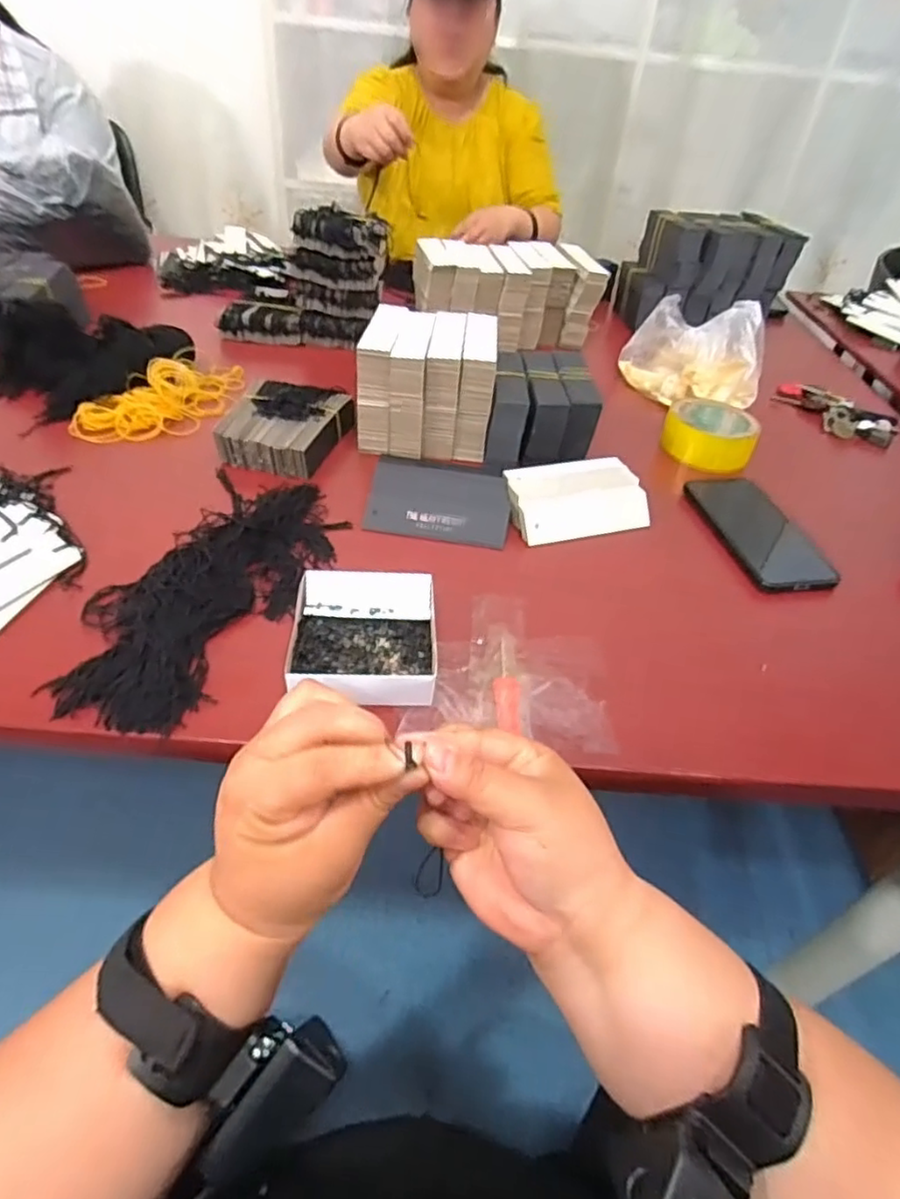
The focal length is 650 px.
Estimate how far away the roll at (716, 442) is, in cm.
73.0
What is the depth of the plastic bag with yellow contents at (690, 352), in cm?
80.7
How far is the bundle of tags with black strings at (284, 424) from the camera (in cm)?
67.0
